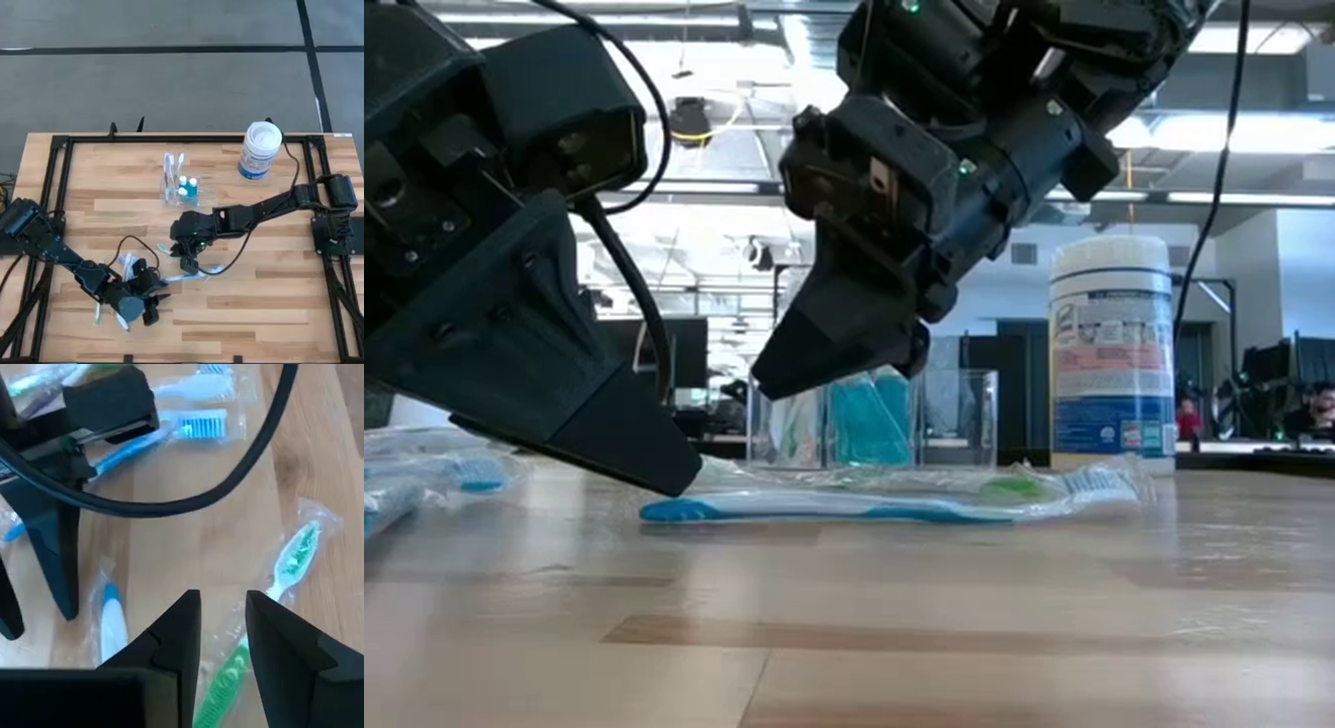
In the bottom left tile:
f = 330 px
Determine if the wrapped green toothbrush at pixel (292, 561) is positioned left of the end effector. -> No.
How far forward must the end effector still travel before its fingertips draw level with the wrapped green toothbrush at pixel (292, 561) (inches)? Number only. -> 1.8
